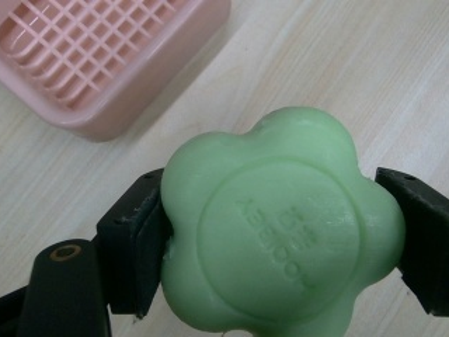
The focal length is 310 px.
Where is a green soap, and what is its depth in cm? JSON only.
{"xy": [288, 225], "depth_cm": 7.1}
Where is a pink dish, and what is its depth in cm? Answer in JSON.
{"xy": [86, 56], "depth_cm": 16.5}
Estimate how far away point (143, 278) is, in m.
0.071
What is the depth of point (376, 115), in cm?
18.0
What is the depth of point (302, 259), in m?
0.070
